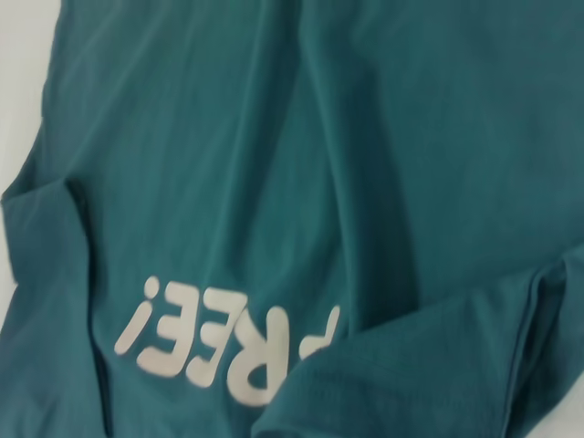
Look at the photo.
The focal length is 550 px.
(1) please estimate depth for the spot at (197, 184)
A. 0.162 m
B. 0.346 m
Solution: B
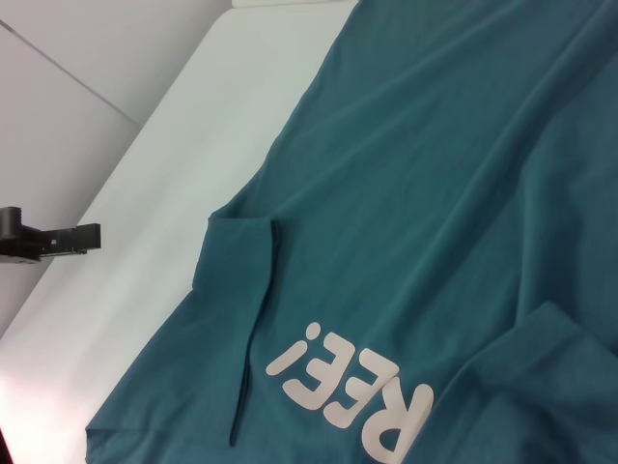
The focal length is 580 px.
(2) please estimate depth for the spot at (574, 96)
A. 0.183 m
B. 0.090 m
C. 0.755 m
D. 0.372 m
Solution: D
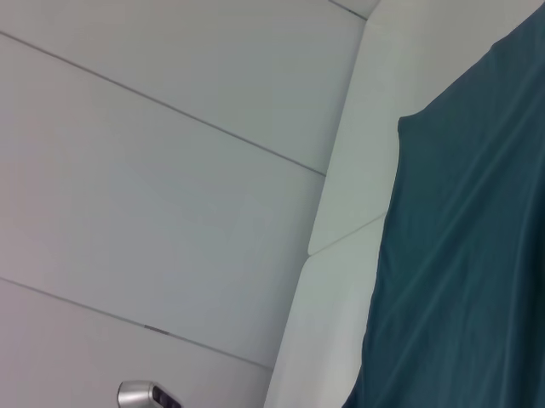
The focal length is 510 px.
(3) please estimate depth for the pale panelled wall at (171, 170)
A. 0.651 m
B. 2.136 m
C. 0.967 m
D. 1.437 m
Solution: C
